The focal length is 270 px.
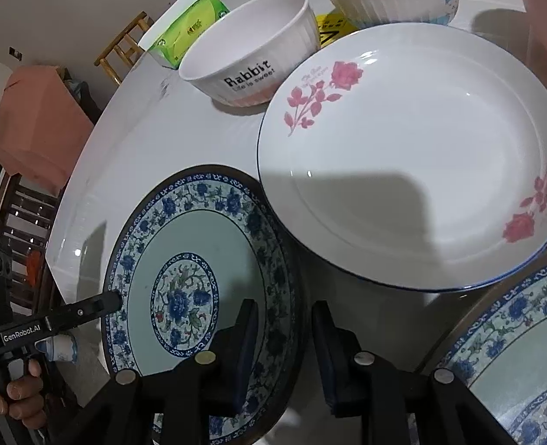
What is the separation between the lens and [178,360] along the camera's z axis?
0.512ft

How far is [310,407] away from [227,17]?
0.987 feet

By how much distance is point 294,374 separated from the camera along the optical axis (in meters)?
0.102

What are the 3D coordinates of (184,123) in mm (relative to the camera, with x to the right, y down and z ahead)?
(-97, -108, 264)

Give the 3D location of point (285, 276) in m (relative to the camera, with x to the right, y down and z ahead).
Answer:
(0.006, 0.026, 0.125)

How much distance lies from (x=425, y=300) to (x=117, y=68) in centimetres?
193.4

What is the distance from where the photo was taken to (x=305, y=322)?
4.36 inches

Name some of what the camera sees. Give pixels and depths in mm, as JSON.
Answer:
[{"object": "green tissue pack", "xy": [184, 27], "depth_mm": 310}, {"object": "blue-patterned plate", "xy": [197, 283], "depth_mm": 168}]

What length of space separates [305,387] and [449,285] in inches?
3.43

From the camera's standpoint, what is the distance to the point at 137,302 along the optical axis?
19.5 cm

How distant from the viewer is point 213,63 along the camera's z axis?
0.205 meters

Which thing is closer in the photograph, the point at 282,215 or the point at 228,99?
the point at 282,215

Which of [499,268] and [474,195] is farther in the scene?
[474,195]

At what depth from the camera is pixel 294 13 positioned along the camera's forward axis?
0.169m

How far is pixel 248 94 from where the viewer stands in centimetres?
16.9

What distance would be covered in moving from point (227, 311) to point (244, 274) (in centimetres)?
2.5

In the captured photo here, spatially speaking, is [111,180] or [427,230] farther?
[111,180]

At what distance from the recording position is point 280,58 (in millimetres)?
145
